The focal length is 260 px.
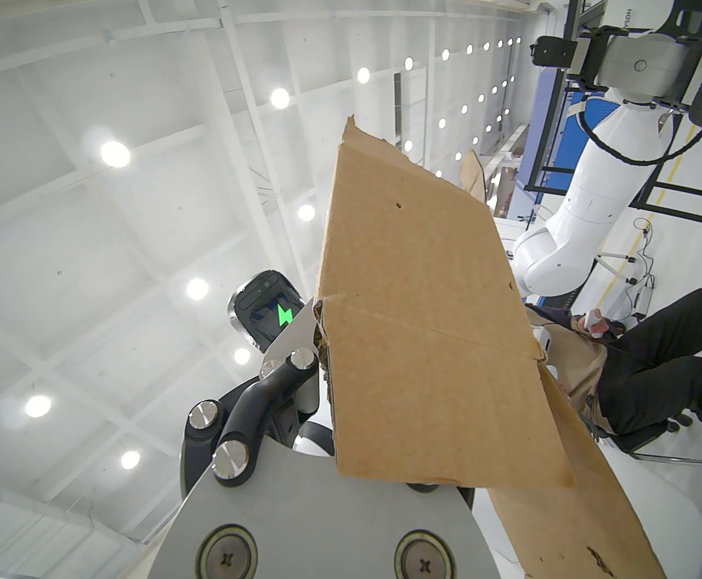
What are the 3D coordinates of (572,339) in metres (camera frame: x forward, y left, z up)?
(0.805, -0.802, -0.179)

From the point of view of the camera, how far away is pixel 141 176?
3.546m

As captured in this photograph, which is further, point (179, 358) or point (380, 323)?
point (179, 358)

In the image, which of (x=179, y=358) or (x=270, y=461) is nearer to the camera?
(x=270, y=461)

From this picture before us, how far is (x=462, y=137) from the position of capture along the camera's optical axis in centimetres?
618.1

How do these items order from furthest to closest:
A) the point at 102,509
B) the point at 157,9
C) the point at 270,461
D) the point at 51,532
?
the point at 102,509 > the point at 51,532 > the point at 157,9 > the point at 270,461

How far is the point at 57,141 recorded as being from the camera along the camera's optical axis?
9.738ft

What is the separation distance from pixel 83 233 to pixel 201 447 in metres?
4.751

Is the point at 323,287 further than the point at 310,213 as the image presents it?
No

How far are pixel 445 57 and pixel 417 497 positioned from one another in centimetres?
746.7

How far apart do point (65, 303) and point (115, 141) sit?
7.617 ft

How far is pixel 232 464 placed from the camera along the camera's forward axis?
5.9 cm

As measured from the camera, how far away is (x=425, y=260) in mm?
94

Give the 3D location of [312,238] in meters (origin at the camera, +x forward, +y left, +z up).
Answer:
(5.183, 0.386, 0.907)

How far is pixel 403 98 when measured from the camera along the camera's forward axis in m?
5.241

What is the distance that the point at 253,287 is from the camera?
1.899 feet

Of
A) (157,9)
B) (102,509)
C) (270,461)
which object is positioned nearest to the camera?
(270,461)

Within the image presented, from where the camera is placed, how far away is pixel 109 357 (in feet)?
13.457

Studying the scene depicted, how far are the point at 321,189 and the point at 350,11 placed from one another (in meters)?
3.023

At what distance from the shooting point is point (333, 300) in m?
0.076

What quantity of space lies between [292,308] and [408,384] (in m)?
0.559

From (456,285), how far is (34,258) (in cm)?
496.8

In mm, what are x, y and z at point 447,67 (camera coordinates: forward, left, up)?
(5297, -2553, 4716)
